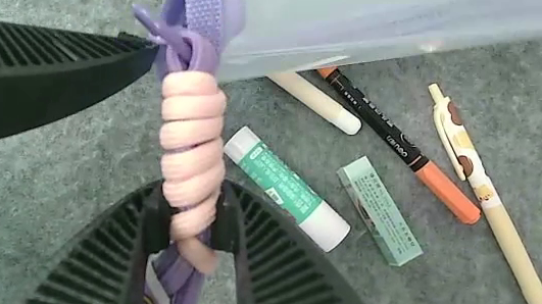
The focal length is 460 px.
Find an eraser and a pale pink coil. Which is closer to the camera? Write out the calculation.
Eraser: at (379, 211), depth ≈ 24.6 cm
Pale pink coil: at (192, 150), depth ≈ 12.4 cm
Depths: 12.4 < 24.6
Closer to the camera: pale pink coil
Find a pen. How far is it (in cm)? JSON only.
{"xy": [486, 200], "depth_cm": 25.8}
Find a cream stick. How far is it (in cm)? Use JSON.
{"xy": [316, 101], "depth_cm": 26.8}
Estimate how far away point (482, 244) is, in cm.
25.7
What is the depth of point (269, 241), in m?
0.104
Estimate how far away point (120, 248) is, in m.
0.100
